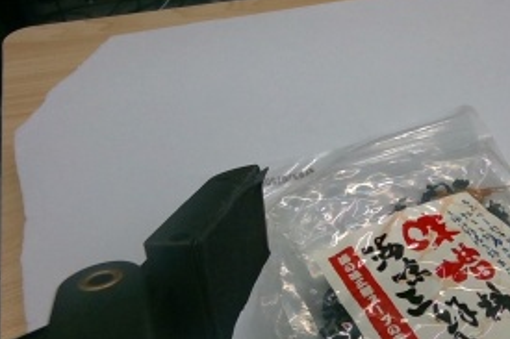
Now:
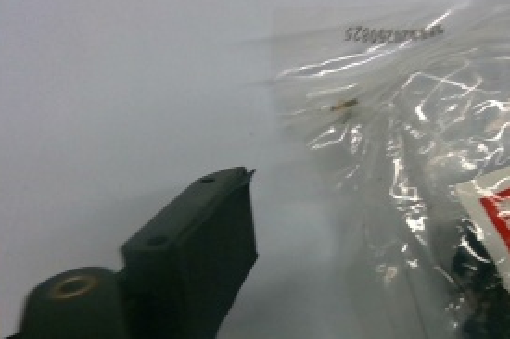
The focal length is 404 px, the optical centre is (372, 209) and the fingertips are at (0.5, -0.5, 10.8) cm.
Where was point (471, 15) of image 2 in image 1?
[331, 158]
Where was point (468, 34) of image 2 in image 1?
[327, 168]
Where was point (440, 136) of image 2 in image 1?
[301, 228]
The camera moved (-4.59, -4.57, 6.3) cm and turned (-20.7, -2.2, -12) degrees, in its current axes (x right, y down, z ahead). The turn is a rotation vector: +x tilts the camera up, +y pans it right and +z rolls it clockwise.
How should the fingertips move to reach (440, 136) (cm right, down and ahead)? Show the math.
In image 1: (301, 228)
Lens distortion: small
Corrected for the turn = (301, 228) rotated by (20.7, 2.2, 12) degrees = (327, 64)
Parallax in x = 327 - 440 = -113 px
Pixels from centre = 327 - 372 = -45 px
Depth = (focal length * move right - pixels from centre * move ahead) / parallax = (404 * (-4.59) - (-45) * 6.3) / (-113) = (-1854.36 - (-283.5)) / (-113) = -1570.86 / (-113) = 13.9 cm
Right of the camera = (x - centre x) * depth / focal length = (440 - 372) * 13.9 / 404 = 2.3 cm
Down from the camera = (y - centre y) * depth / focal length = (136 - 209) * 13.9 / 404 = -2.5 cm
From the fingertips = (right, down, depth) - fingertips = (2.3, -2.5, 13.9) - (0.5, -0.5, 10.8) = (1.8, -2.0, 3.1) cm
Would the fingertips close on that exact spot? no
